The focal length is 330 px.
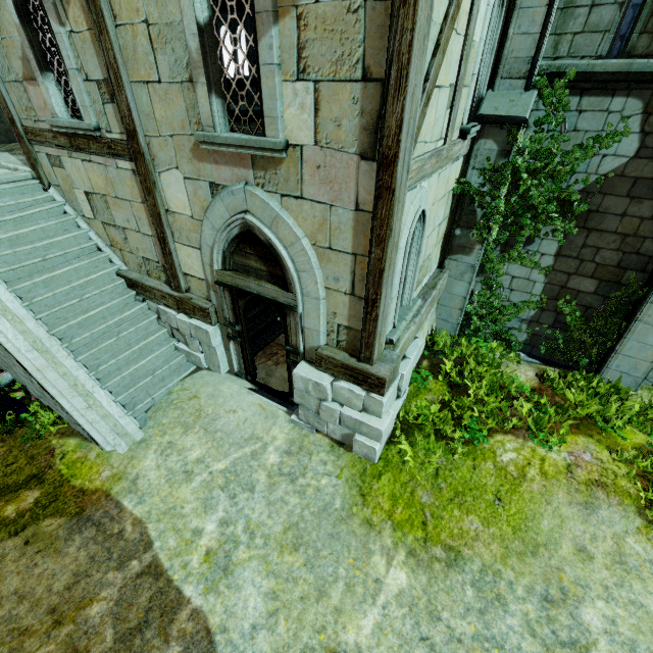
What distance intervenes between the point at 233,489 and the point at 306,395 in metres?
1.95

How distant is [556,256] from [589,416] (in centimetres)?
328

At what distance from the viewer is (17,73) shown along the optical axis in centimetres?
598

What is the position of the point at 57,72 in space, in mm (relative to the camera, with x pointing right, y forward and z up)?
(-4603, 5590, 4341)

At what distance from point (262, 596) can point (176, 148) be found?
6434 mm

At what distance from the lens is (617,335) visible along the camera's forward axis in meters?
6.78

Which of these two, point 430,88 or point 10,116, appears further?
point 10,116

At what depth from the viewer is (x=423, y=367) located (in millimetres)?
7336

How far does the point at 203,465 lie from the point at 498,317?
23.5ft

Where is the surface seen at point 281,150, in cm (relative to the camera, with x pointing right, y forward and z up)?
(-55, 396, 213)

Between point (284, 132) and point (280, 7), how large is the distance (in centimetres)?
108

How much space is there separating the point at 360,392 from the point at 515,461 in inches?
119

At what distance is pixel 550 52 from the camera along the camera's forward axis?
571 cm

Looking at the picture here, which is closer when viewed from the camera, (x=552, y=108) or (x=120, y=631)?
(x=120, y=631)

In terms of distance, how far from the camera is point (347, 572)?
14.8ft

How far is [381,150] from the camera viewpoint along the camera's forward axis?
3.37m

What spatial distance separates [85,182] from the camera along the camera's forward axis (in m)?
6.66

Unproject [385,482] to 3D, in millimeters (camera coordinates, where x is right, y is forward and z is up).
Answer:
(986, 5488, -2616)

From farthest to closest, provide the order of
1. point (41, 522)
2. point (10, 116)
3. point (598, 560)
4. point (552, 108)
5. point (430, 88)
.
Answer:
1. point (10, 116)
2. point (552, 108)
3. point (41, 522)
4. point (598, 560)
5. point (430, 88)

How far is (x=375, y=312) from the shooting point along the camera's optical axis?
446 cm

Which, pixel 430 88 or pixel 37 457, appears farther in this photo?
pixel 37 457

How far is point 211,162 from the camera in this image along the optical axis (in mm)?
4723

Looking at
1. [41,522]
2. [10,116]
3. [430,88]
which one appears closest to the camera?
[430,88]
